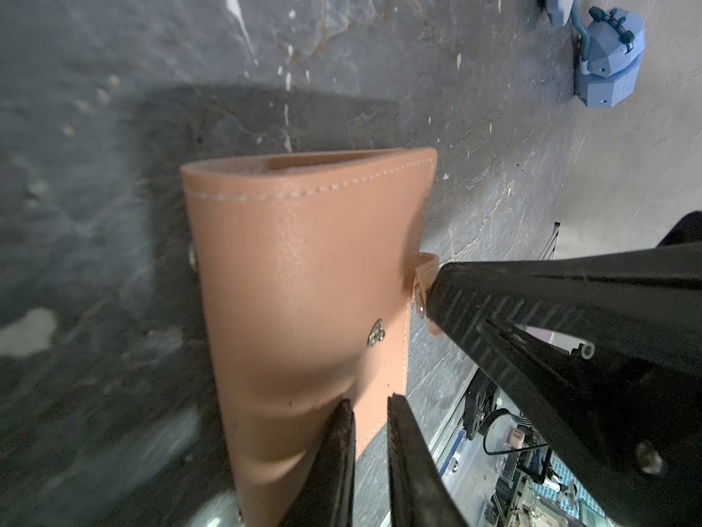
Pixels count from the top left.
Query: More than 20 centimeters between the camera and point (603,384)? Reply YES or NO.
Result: NO
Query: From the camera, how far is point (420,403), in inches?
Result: 7.6 inches
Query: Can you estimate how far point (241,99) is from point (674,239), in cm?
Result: 14.4 centimeters
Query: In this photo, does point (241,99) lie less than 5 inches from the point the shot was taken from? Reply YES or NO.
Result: YES
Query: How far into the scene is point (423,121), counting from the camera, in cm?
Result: 11.7 centimeters
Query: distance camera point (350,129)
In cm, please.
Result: 8.9 centimeters
